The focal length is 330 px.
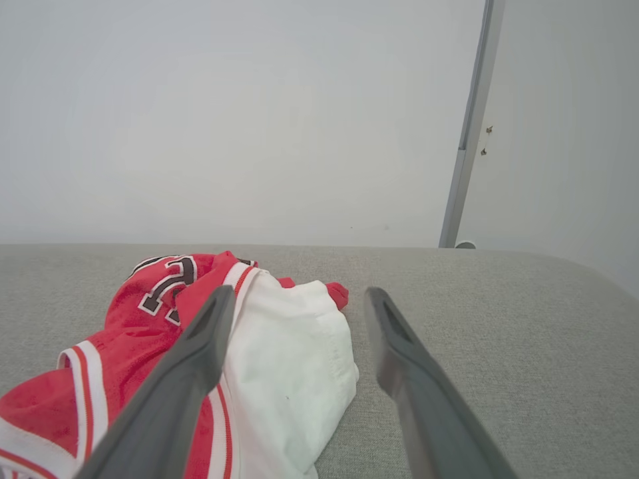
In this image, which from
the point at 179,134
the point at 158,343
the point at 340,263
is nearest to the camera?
the point at 158,343

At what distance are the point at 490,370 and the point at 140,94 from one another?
0.578m

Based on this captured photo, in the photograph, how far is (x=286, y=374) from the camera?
18.9cm

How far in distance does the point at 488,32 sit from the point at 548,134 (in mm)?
201

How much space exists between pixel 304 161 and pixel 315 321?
38.8 centimetres

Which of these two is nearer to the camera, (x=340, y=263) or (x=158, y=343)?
(x=158, y=343)

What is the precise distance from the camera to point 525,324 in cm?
30.1

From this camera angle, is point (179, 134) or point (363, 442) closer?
point (363, 442)

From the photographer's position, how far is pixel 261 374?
184mm

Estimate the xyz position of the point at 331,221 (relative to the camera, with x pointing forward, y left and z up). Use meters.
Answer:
(0.595, -0.022, 0.033)

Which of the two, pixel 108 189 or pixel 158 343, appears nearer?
pixel 158 343

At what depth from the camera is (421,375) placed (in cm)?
7.5

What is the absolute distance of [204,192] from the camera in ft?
1.881

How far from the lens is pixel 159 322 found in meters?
0.215

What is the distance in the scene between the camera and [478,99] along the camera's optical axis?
535mm

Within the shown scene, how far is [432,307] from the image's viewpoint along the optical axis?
1.041 feet

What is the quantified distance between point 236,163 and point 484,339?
0.441 meters

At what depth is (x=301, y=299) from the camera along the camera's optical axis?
0.685 feet

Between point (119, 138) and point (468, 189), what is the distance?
2.042ft

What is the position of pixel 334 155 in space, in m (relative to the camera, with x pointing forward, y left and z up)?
(0.542, -0.024, 0.139)

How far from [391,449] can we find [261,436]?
83mm

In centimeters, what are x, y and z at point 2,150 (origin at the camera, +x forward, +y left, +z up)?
(52.3, 56.5, 16.0)

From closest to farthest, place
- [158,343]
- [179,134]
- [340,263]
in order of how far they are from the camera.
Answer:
[158,343]
[340,263]
[179,134]
